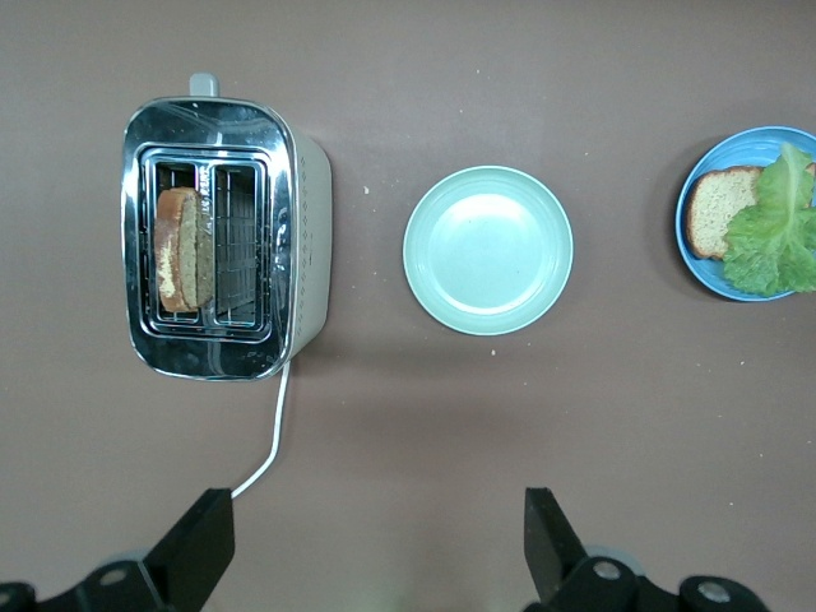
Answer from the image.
the bread slice at column 182, row 241 max extent	10.0 cm
true width of the mint-green plate at column 488, row 235	19.8 cm
lens-to-lettuce at column 769, row 258 distance	55.6 cm
